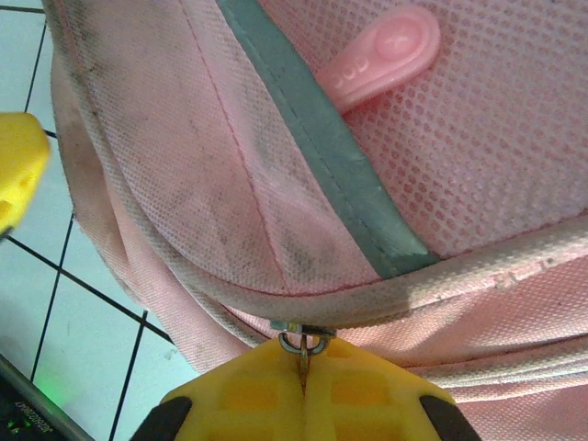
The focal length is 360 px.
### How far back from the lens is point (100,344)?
10.3 in

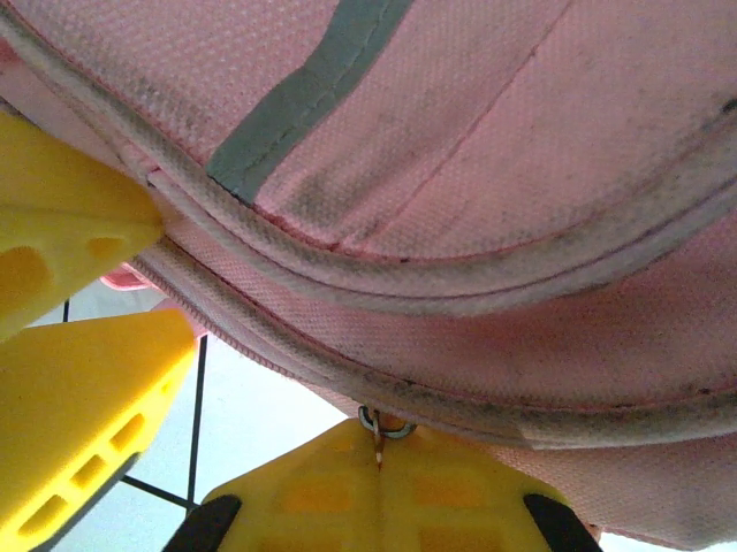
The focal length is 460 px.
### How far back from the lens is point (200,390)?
7.9 in

